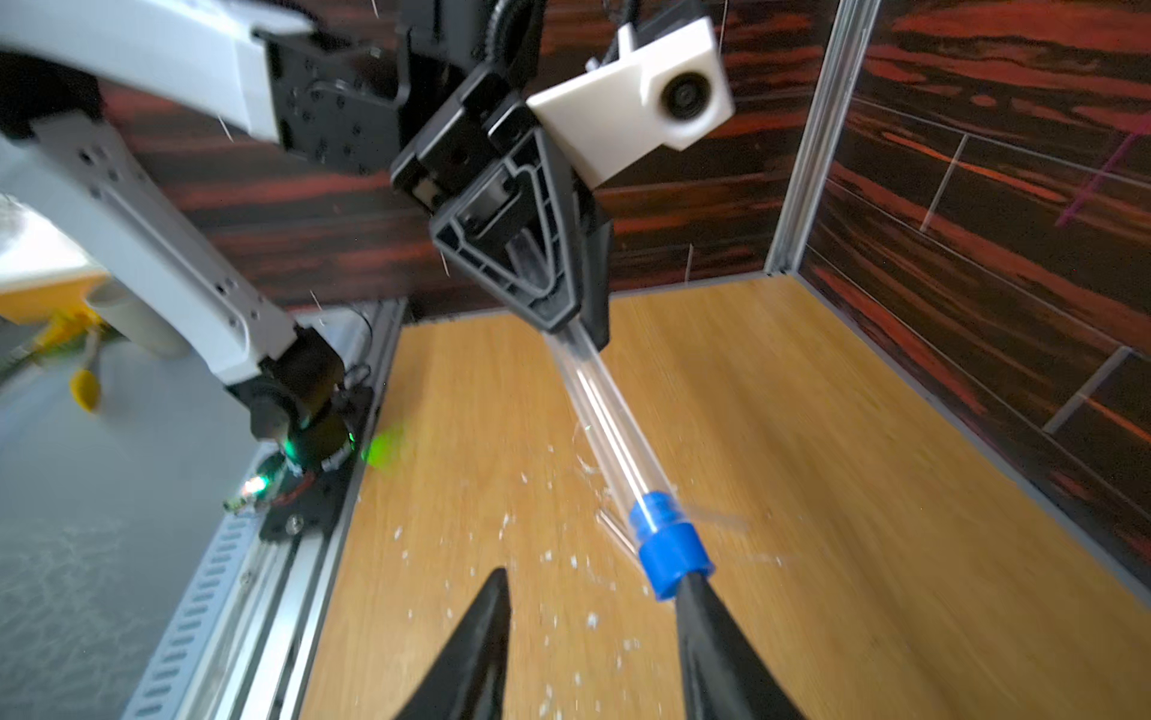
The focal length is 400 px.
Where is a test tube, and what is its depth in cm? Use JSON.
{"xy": [673, 553], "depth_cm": 9.6}
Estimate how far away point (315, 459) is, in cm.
44.3
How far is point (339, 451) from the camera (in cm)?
46.7
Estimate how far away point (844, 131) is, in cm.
61.8
